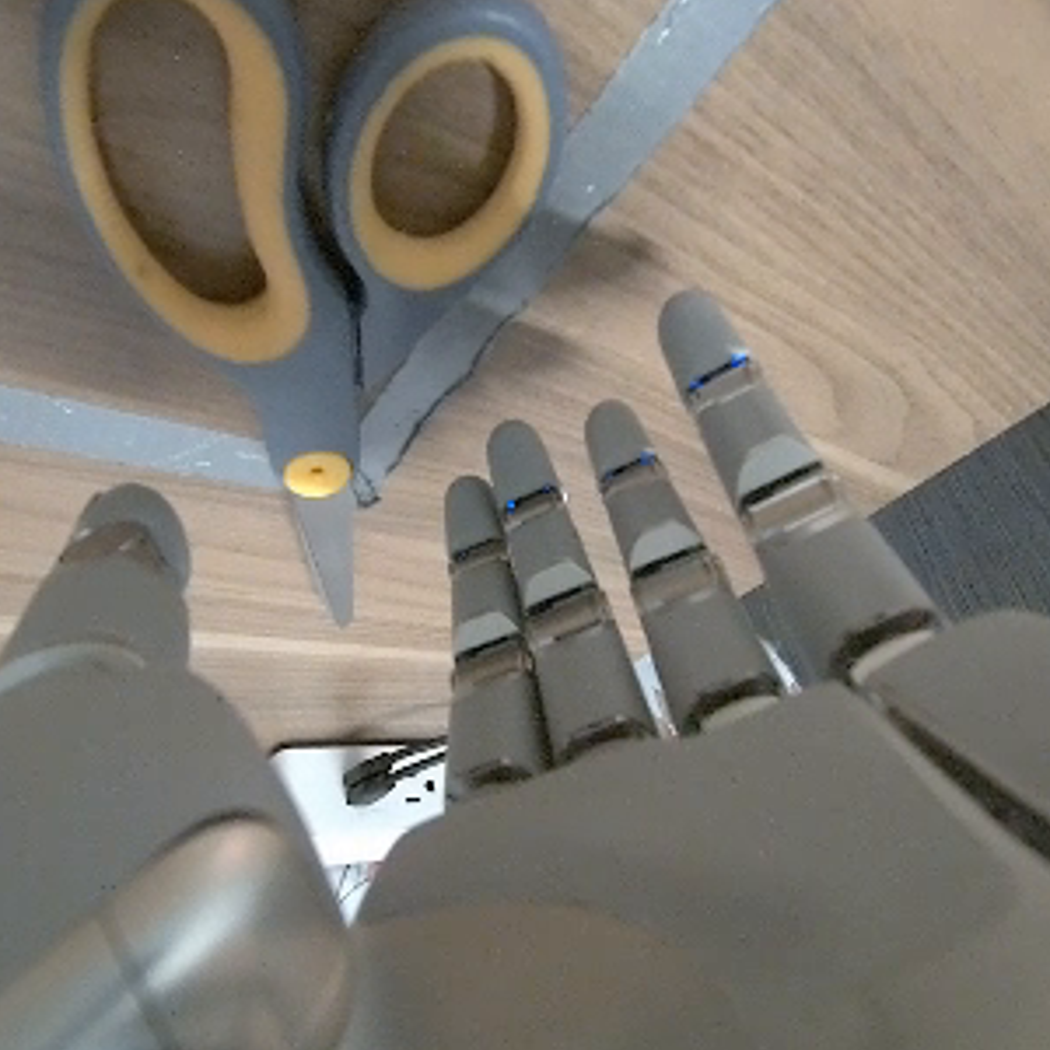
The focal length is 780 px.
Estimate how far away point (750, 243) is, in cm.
18.2
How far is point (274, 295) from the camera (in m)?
0.150
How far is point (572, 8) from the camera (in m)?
0.130
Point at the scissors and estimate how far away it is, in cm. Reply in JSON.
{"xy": [309, 344], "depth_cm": 15.8}
